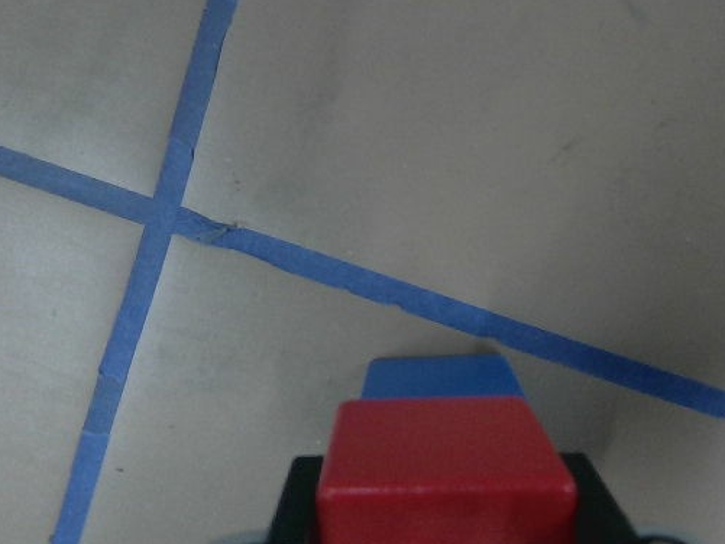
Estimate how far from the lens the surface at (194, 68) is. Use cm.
22.6 centimetres

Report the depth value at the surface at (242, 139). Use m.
0.229 metres

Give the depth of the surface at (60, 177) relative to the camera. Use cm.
23.5 centimetres

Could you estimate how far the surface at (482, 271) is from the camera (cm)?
23.0 centimetres

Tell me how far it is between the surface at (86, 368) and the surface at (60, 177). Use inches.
2.7 inches

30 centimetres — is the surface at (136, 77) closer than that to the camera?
Yes

